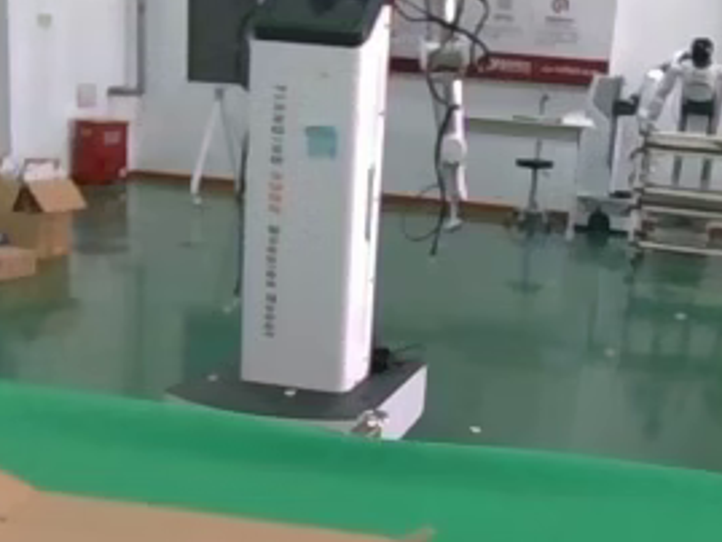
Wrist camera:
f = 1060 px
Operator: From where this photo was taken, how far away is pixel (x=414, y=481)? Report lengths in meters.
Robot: Approx. 0.742 m
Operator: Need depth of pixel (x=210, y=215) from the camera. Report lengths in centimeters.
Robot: Approx. 664.3 cm
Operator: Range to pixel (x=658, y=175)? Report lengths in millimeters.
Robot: Approx. 6245 mm
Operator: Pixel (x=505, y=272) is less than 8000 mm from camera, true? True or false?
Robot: True
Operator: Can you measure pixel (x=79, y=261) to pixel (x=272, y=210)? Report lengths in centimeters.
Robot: Approx. 294.7 cm
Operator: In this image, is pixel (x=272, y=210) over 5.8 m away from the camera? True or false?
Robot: False
